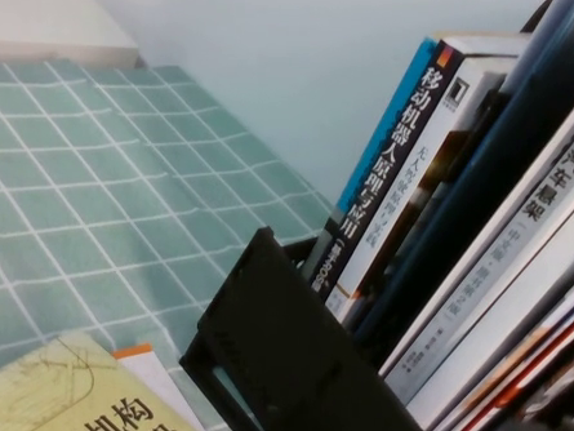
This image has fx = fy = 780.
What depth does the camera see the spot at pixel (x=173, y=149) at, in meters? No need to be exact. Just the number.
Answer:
0.68
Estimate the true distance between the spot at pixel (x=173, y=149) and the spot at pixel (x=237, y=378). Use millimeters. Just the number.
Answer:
300
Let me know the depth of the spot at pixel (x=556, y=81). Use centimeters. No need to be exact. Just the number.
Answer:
33
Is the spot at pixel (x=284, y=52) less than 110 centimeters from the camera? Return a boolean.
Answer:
True
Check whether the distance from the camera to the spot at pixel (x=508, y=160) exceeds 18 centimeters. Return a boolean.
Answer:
True
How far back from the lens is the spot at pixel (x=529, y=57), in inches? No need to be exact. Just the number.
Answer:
13
